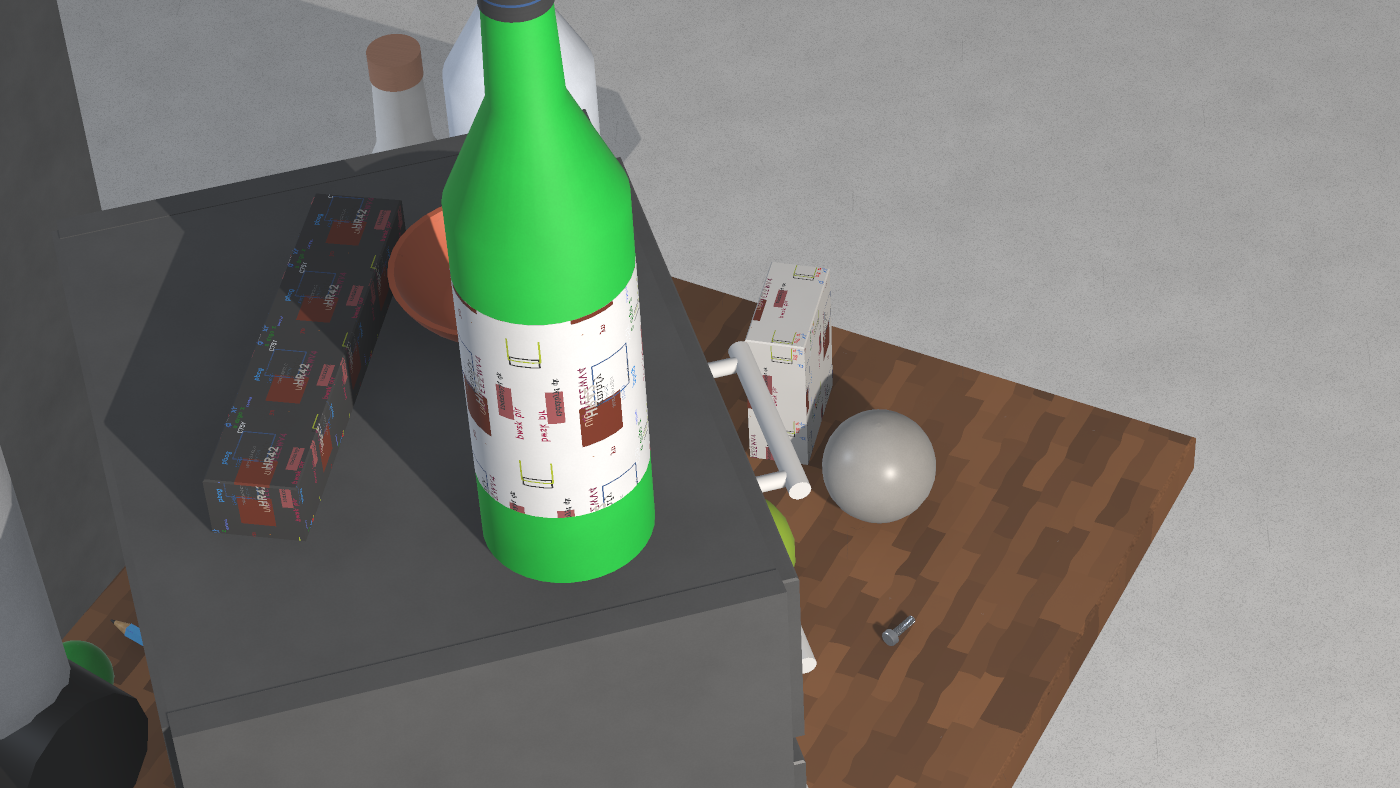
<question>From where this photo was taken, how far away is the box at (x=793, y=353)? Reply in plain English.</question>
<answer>The camera depth at the box at (x=793, y=353) is 6.6ft.</answer>
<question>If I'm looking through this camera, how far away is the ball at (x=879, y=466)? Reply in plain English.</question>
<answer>The camera sees the ball at (x=879, y=466) at a depth of 6.5ft.</answer>
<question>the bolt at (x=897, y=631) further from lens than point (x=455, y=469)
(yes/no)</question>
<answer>yes</answer>
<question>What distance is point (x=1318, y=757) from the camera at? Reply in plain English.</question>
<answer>Looking through the camera, point (x=1318, y=757) is about 9.3ft away.</answer>
